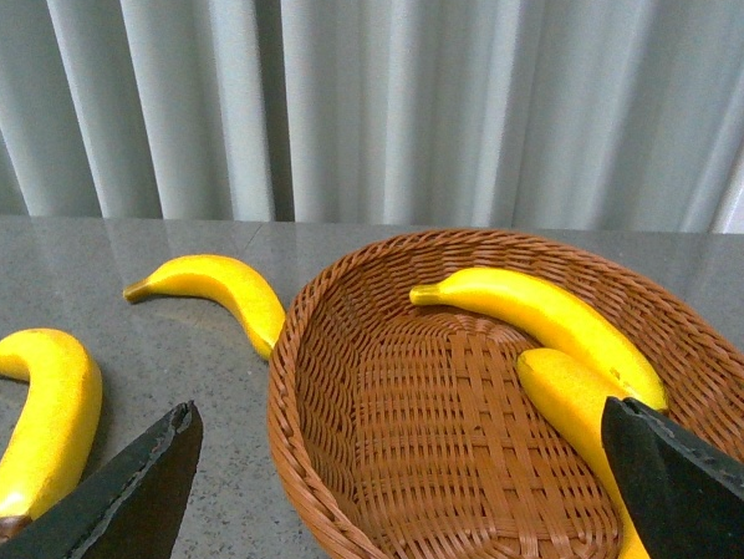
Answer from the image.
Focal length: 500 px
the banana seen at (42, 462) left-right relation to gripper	left
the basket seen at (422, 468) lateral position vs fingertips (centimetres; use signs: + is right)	3.4
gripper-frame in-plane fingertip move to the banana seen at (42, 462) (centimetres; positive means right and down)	(-16.1, 12.5)
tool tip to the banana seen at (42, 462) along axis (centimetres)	9.7
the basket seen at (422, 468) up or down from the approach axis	down
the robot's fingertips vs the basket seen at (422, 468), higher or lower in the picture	higher
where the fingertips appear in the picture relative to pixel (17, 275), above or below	below
